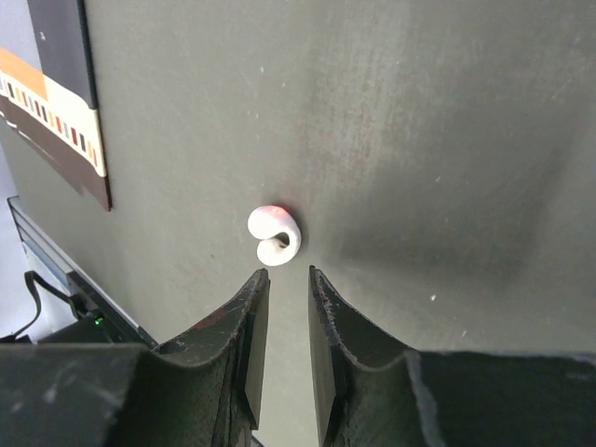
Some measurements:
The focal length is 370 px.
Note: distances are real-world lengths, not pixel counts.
Pixel (122, 233) lies at a distance from pixel (121, 314) of about 12.2 cm.
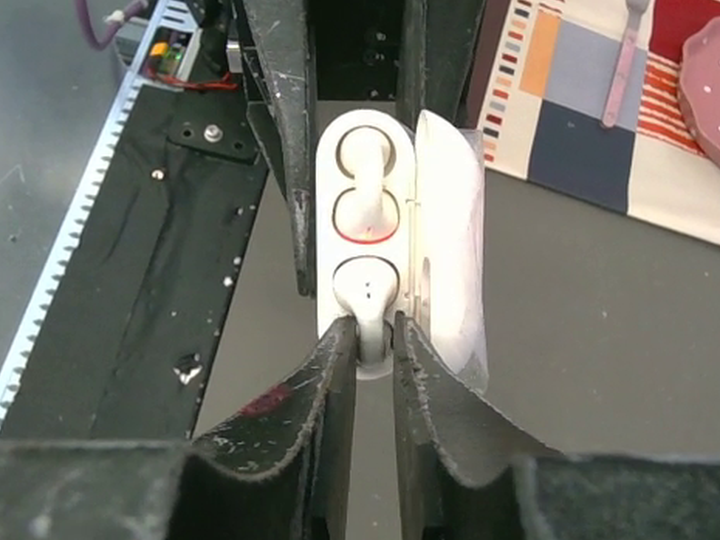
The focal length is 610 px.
Pixel (587, 181) lies at a distance from pixel (397, 175) of about 41.4 cm.
